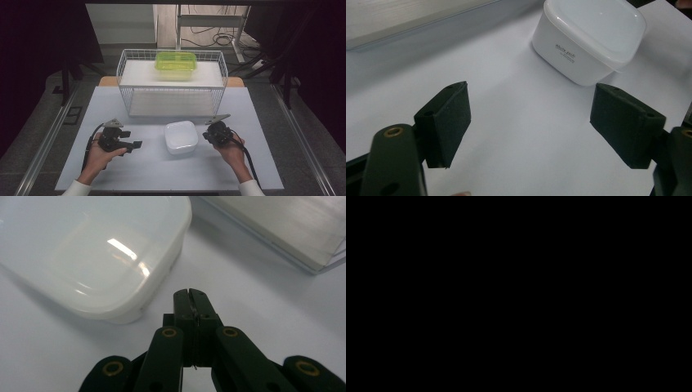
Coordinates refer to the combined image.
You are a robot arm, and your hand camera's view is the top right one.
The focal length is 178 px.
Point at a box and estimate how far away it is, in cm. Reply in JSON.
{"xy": [586, 41], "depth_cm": 17.7}
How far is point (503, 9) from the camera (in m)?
0.259
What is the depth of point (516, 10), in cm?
26.6
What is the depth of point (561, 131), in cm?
19.8
